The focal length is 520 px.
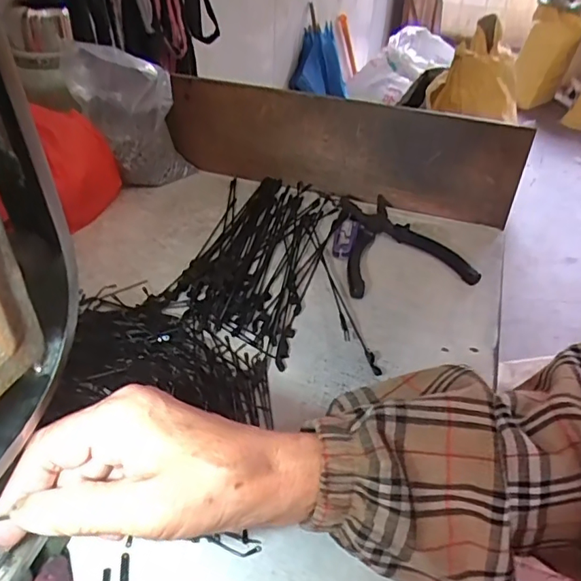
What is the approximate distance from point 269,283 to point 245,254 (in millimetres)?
44

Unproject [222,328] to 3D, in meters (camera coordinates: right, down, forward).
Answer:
(-0.056, 0.032, 0.429)

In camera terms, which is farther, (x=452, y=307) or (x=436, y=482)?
(x=452, y=307)

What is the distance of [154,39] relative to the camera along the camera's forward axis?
2.576ft

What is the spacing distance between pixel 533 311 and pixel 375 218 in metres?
1.440

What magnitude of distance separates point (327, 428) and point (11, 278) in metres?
0.154

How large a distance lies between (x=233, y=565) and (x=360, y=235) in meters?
0.345

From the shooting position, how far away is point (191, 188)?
2.083 feet

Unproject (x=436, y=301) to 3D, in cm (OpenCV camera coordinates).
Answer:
(13.4, 1.0, 47.9)

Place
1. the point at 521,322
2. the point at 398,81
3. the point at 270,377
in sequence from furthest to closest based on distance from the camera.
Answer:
the point at 398,81, the point at 521,322, the point at 270,377

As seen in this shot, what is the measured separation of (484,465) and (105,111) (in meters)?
0.533

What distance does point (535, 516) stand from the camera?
26.5 centimetres

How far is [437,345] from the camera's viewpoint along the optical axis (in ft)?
1.406

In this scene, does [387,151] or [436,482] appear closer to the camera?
[436,482]

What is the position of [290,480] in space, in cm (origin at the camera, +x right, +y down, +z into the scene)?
(0.0, 8.6, 23.8)

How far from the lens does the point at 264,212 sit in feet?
1.909

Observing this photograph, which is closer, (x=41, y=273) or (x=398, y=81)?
(x=41, y=273)

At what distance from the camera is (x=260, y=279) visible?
49.2 centimetres

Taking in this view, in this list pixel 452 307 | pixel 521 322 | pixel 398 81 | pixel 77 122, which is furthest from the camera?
pixel 398 81

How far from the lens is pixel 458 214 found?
59.5cm

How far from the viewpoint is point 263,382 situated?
38.5 cm

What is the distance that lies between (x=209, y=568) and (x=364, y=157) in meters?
0.452

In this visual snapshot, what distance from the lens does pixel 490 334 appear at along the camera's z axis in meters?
0.441
